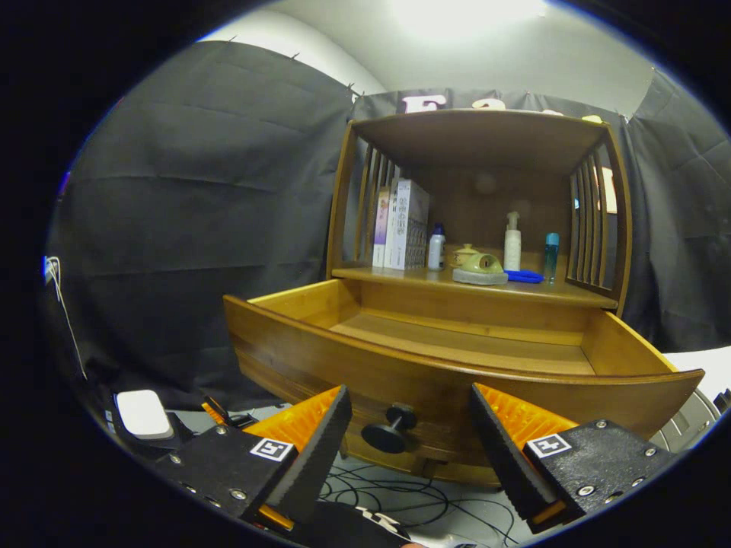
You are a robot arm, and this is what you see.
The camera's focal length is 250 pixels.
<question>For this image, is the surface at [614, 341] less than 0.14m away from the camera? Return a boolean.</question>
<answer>False</answer>
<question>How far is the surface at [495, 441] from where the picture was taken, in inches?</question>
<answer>2.9</answer>
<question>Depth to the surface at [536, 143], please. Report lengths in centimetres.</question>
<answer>38.6</answer>
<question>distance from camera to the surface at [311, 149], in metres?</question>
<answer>1.089</answer>
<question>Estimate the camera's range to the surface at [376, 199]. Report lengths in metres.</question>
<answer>0.620</answer>
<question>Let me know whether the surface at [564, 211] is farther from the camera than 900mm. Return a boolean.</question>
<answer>False</answer>
